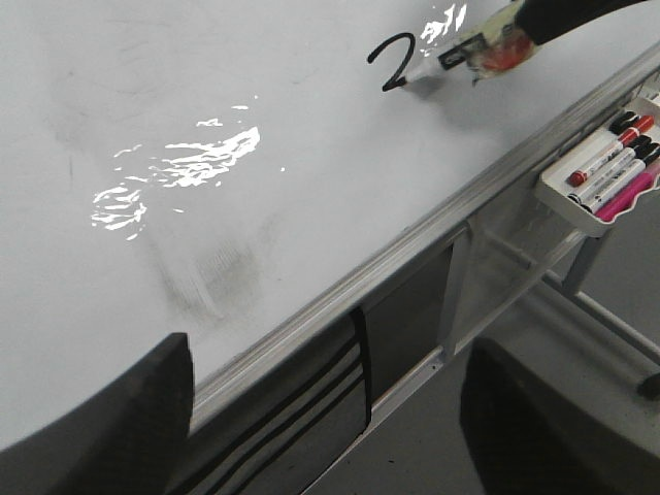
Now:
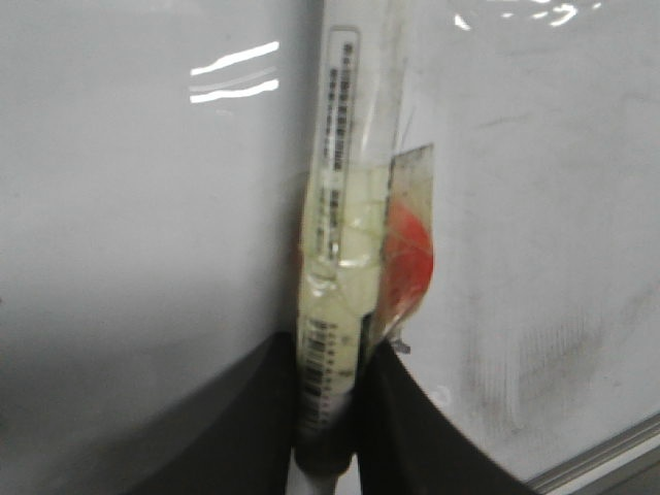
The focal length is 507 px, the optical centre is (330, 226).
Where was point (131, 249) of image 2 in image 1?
out of view
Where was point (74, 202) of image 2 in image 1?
out of view
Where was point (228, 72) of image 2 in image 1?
out of view
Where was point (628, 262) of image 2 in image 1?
[246, 208]
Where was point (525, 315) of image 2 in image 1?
[191, 249]
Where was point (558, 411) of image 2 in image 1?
[245, 303]
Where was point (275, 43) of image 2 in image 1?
out of view
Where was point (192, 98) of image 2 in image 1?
out of view
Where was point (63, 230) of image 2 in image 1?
out of view
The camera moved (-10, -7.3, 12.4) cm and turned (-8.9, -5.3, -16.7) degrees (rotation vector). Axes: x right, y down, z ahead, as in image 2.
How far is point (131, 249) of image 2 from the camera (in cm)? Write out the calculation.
In image 1: out of view, so can't triangulate
Depth ≈ 10.4 cm
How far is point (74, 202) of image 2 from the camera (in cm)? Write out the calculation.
In image 1: out of view, so can't triangulate
Depth ≈ 9.8 cm
